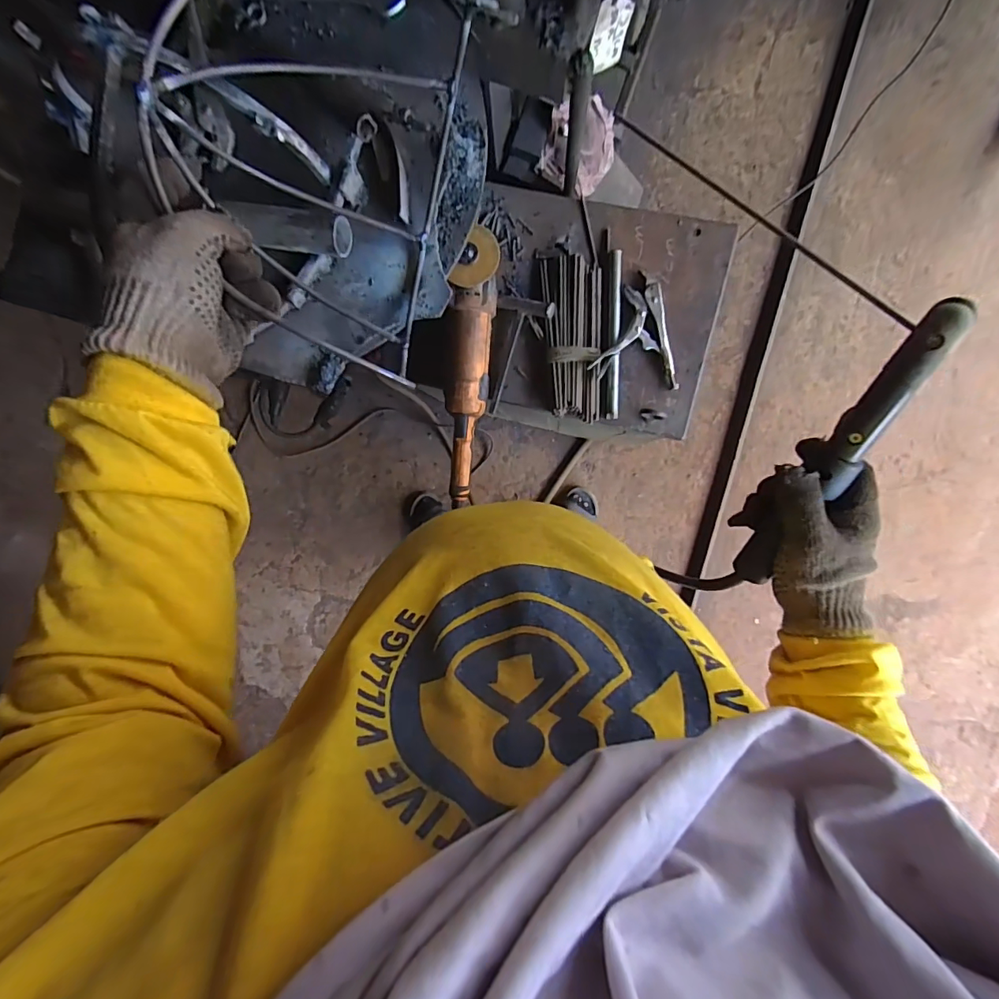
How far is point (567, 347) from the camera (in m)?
0.722
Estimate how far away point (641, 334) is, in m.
0.711
